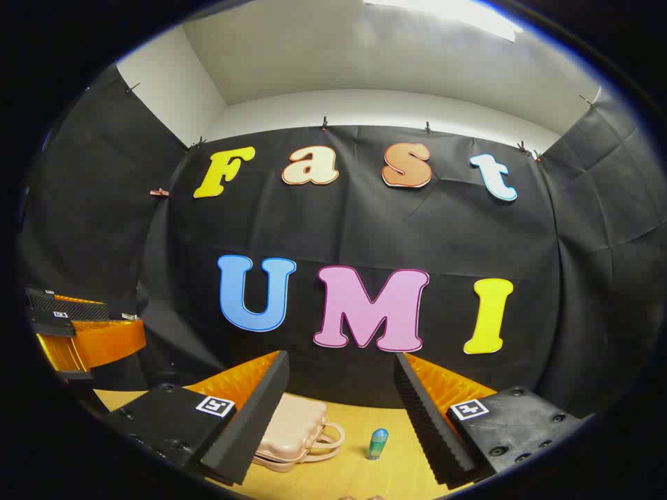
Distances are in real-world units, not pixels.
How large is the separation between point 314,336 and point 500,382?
0.75 m

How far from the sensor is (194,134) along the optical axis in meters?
1.27

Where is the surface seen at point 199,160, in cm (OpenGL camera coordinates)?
(-72.2, 54.4, -92.6)

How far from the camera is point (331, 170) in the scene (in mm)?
828

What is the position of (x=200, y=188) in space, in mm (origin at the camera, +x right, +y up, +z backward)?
(-612, 323, -843)

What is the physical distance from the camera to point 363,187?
782 mm

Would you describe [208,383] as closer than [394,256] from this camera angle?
Yes

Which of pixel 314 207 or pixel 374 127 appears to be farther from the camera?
pixel 374 127

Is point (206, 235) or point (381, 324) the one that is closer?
point (381, 324)

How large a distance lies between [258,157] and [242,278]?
0.61m

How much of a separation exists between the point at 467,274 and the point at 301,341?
612 millimetres

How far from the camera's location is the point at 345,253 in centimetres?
71.9

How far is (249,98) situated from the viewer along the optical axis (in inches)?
57.26

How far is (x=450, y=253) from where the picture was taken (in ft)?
2.17

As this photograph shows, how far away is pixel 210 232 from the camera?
0.81m

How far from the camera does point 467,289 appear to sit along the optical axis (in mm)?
617

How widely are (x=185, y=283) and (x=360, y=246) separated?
713 mm
